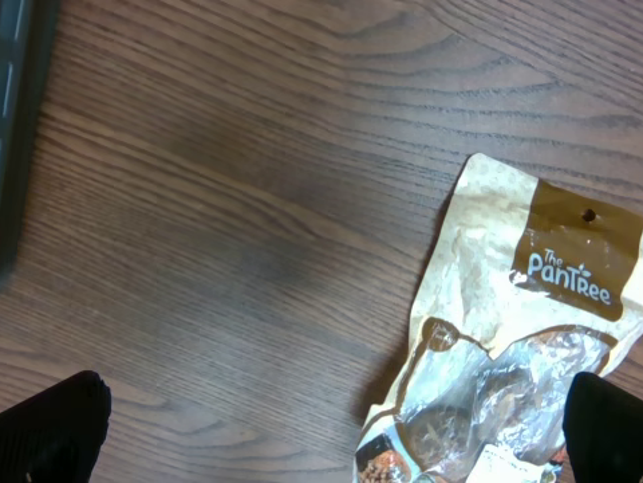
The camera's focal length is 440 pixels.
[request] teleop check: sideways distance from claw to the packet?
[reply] 13.2 cm right.
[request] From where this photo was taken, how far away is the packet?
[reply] Looks like 24.8 cm.
